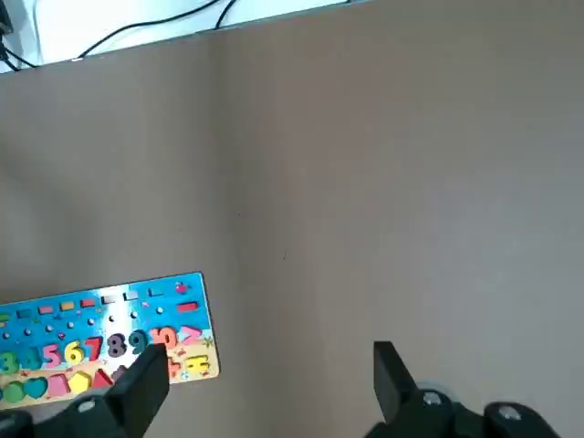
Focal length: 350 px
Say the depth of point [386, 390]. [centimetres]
11.7 centimetres, roughly.
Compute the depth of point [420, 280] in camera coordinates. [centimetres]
The depth is 56.4 centimetres.
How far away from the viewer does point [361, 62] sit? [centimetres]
I'd estimate 55.6 centimetres.
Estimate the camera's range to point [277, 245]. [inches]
About 22.6 inches from the camera.
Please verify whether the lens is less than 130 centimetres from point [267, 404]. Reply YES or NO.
YES
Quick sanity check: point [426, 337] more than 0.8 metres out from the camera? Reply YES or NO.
NO
